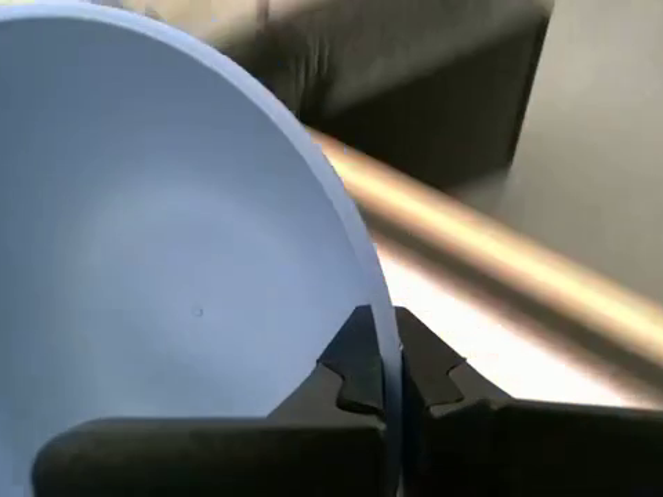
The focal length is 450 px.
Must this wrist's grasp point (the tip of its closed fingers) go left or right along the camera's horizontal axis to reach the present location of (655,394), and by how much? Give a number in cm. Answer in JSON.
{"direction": "right", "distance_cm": 19.5}

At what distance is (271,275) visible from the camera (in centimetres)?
13.6

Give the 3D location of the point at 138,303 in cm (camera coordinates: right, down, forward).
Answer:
(-6.5, 1.8, 15.1)

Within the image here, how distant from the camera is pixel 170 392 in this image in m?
0.152

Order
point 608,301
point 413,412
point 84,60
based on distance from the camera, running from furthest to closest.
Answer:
point 608,301 → point 84,60 → point 413,412

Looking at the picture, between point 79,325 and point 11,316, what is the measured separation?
2.2cm

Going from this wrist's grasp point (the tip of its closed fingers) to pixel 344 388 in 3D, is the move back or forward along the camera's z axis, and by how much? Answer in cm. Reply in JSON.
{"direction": "back", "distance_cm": 4.3}

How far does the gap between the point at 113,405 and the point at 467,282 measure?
0.262 m

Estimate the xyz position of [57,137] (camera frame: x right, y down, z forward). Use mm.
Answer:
(-83, -34, 134)

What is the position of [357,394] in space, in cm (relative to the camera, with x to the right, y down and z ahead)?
(0.4, 2.1, 6.4)

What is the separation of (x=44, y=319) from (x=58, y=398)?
0.027 m

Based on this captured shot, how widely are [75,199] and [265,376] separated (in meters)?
0.084

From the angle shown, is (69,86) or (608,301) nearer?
(69,86)

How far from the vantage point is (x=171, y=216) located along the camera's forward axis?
143mm

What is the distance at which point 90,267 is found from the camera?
0.496 ft

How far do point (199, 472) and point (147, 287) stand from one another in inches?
4.88

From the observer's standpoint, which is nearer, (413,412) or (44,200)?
(413,412)

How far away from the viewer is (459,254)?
0.334 meters

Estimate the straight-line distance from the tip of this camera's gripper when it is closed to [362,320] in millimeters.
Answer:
15

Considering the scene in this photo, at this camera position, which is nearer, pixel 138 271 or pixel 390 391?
pixel 390 391

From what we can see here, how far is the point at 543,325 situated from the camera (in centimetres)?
31.6

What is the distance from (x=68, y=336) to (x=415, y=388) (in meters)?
0.133

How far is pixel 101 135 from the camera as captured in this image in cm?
13.3

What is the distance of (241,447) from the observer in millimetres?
36

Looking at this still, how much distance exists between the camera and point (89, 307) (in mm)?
153

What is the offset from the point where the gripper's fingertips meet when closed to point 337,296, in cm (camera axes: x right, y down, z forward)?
(-0.7, -0.6, 1.3)

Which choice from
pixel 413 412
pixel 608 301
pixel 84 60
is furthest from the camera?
pixel 608 301
